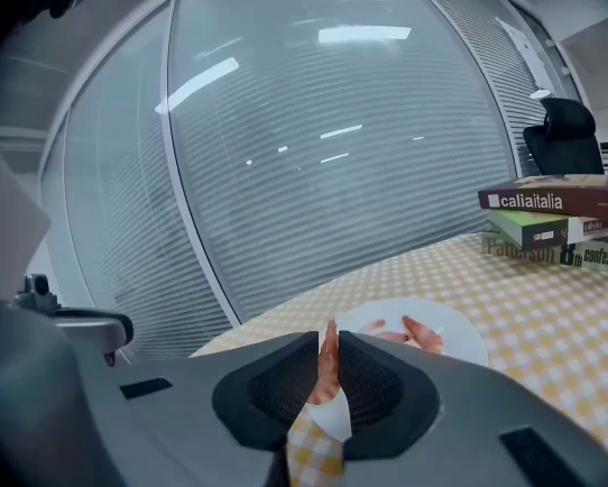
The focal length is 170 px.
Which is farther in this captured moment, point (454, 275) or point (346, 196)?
point (346, 196)

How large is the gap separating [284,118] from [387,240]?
0.425 meters

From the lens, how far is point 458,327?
0.341 feet

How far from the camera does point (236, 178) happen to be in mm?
435

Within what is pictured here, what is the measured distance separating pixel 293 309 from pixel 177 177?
49.3 cm

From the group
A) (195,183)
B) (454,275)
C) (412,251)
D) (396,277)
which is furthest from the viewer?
(195,183)

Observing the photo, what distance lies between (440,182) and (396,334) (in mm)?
456

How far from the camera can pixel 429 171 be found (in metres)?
0.369

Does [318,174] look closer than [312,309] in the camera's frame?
No

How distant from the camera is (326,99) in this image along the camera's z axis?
36.8cm

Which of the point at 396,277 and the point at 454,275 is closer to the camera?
the point at 454,275

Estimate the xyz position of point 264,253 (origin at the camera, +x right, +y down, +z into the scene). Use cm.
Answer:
(-11.0, 2.6, 46.5)

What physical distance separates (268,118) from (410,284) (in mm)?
498

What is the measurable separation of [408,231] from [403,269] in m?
0.207

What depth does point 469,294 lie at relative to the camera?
0.134 metres

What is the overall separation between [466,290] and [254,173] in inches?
19.36

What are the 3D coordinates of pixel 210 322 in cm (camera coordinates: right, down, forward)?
(-33.3, 27.0, 53.2)

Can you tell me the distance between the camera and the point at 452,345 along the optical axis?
9.3 centimetres

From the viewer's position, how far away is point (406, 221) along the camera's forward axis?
40.3 centimetres

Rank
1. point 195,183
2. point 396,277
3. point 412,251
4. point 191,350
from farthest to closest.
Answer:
point 191,350 → point 195,183 → point 412,251 → point 396,277

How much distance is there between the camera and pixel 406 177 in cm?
38.2

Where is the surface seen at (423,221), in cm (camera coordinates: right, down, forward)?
(32.6, -6.4, 39.7)

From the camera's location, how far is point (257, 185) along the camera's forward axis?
1.419 ft
